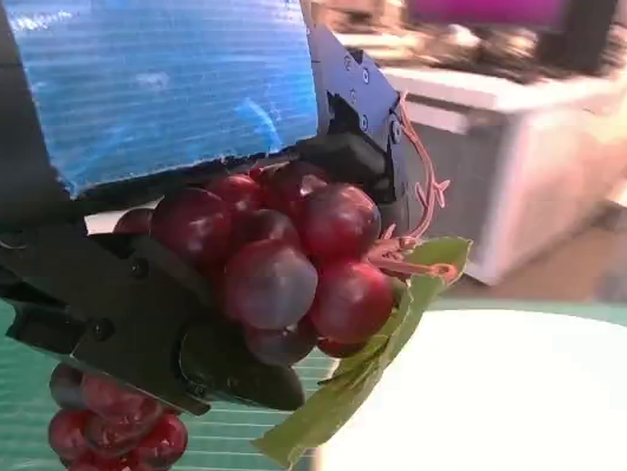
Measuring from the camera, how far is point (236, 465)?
0.817 ft

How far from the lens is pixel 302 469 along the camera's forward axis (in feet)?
0.816

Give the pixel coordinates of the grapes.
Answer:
(272, 268)

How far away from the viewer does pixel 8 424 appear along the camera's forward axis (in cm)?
26.6

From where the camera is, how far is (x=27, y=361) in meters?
0.314

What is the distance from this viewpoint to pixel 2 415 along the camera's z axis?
272 millimetres
